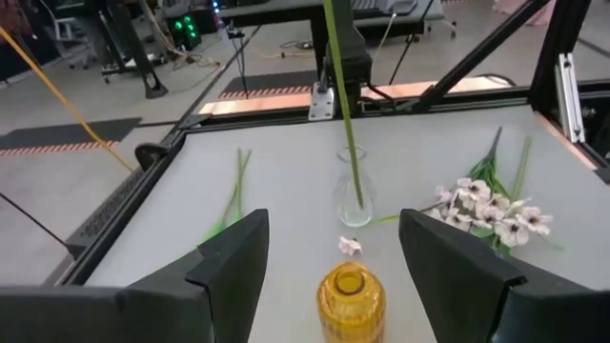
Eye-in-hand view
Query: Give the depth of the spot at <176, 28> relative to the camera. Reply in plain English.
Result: It's roughly 425.9 cm from the lens.
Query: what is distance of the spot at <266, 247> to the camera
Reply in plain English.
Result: 9.9 cm from the camera.
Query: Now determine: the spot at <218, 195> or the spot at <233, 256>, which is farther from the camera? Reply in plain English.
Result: The spot at <218, 195> is farther.
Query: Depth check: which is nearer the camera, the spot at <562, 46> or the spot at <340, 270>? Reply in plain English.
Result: I'd say the spot at <340, 270>.
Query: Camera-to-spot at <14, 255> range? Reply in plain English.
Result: Roughly 169.5 cm.
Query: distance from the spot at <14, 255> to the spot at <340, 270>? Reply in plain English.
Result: Roughly 221.3 cm.
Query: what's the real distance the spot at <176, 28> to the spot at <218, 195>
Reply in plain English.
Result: Roughly 459.4 cm in a straight line.
